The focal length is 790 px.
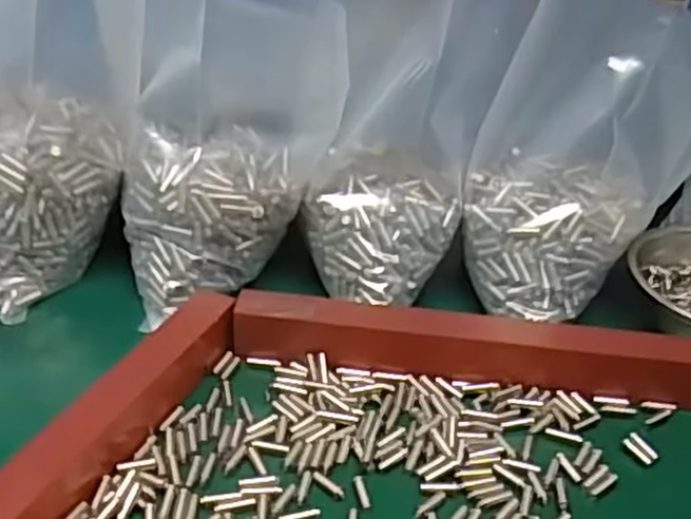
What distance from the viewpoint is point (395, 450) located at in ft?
1.41

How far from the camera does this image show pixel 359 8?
49.2 centimetres

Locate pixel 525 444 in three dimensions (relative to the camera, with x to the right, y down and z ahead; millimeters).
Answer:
(103, 105, 441)

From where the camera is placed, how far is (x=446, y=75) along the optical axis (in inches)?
19.25

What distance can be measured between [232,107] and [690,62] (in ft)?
0.98

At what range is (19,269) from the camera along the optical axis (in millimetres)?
519

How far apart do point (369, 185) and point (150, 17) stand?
0.17 metres

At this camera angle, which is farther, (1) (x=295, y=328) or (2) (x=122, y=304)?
(2) (x=122, y=304)

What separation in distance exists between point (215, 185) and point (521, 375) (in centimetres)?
22.9

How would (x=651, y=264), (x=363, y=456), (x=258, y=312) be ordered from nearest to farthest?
(x=363, y=456) < (x=258, y=312) < (x=651, y=264)

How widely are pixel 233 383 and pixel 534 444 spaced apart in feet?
0.59

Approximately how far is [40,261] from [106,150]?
0.09 m

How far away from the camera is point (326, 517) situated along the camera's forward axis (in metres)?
0.39

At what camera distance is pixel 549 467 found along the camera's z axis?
1.399 ft

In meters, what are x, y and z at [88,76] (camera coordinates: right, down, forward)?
(-0.184, -0.130, 0.577)

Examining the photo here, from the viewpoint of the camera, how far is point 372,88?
505mm

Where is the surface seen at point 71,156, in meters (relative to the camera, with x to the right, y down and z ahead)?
(-0.176, -0.066, 0.514)

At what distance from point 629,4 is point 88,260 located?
389mm

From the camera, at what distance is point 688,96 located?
0.51 m

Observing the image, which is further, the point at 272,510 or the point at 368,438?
the point at 368,438

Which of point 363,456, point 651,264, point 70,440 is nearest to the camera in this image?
point 70,440

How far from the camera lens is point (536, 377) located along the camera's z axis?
0.48 meters

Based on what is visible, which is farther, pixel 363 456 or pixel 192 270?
pixel 192 270
